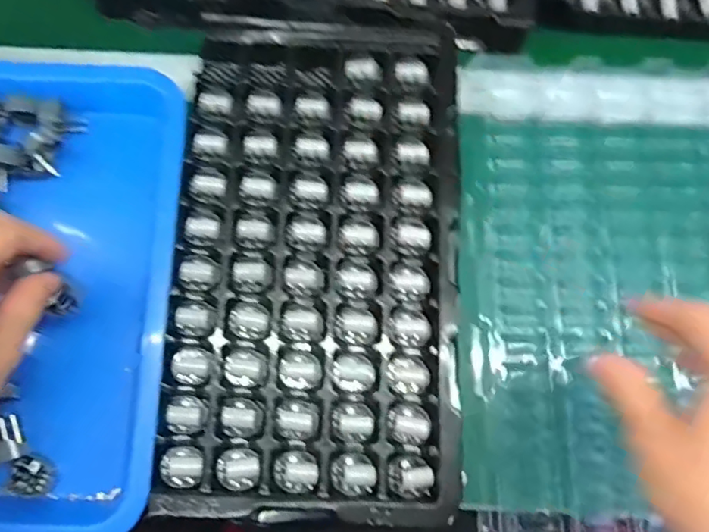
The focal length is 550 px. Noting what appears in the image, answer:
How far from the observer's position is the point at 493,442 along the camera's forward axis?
15.07 inches

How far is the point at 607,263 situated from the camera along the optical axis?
419 mm

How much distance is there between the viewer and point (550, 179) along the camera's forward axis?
43.6 centimetres

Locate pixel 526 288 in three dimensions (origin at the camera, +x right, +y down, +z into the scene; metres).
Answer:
(0.124, 0.017, 0.412)

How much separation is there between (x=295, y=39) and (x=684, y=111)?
12.02 inches

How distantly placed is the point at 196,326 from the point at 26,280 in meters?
0.11

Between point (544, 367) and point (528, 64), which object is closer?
point (544, 367)

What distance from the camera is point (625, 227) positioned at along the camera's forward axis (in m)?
0.43

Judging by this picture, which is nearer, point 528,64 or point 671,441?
point 671,441

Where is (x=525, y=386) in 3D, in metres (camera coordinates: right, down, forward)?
(0.117, 0.084, 0.390)

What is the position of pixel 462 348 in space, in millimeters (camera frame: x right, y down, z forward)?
(77, 60, 402)

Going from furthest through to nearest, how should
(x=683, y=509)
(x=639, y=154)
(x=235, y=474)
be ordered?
1. (x=639, y=154)
2. (x=235, y=474)
3. (x=683, y=509)

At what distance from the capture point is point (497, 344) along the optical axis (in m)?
0.40

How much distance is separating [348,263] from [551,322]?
0.15 meters

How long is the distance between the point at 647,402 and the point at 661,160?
237 mm

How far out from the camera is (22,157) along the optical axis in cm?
38.9

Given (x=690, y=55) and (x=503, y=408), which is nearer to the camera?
(x=503, y=408)

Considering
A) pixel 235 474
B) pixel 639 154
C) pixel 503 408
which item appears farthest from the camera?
pixel 639 154

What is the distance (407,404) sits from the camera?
1.237 ft

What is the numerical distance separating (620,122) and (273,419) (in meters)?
0.35

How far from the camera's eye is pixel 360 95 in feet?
1.38

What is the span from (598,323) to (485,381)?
3.58 inches

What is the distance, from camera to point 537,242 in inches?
16.54
